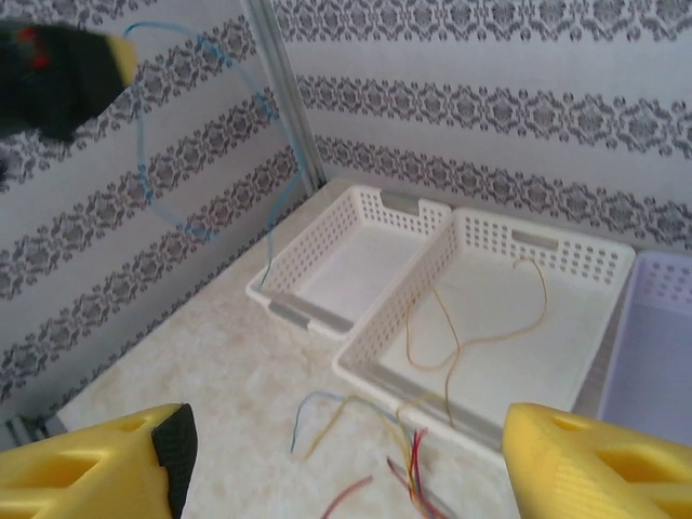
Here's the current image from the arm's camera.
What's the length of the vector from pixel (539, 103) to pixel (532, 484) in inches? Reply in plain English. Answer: Just about 23.9 in.
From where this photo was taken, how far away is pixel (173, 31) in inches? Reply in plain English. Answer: Its depth is about 27.2 in.
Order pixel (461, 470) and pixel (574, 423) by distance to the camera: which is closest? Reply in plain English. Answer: Pixel (574, 423).
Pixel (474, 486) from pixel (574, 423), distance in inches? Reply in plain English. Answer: About 17.6 in apart.
